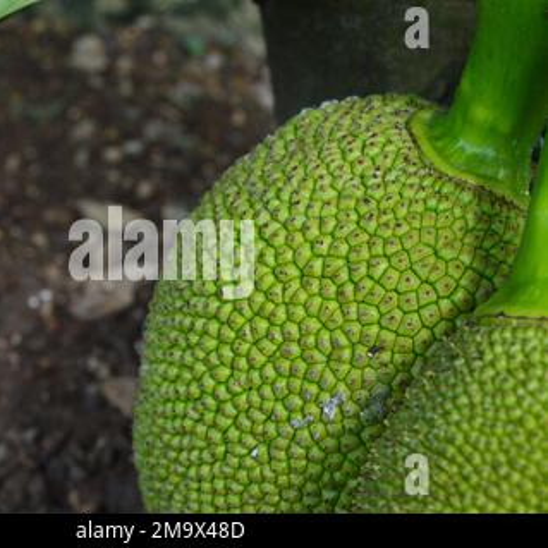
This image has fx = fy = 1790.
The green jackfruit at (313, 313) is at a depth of 111.9 cm.
